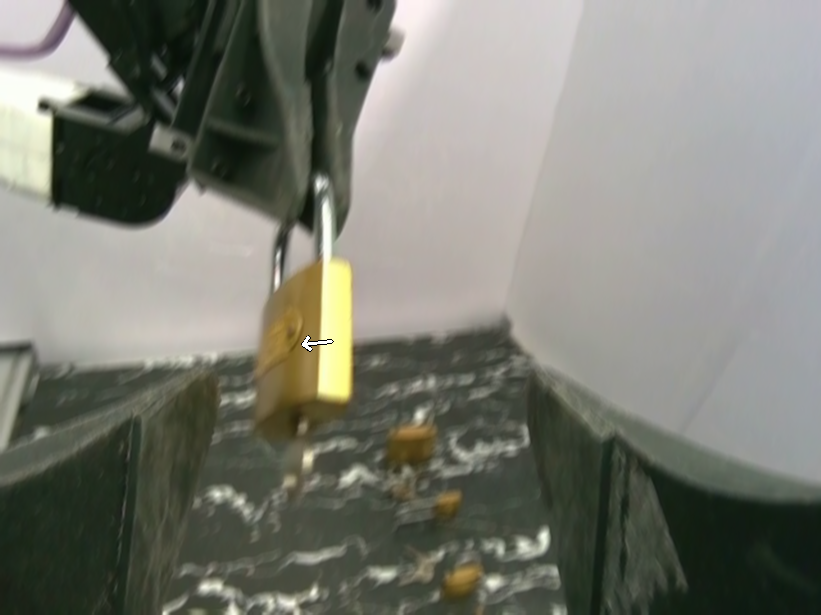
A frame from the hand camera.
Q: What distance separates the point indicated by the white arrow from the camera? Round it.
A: Looks like 14 cm.
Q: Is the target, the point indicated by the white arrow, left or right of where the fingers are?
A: Hmm, left.
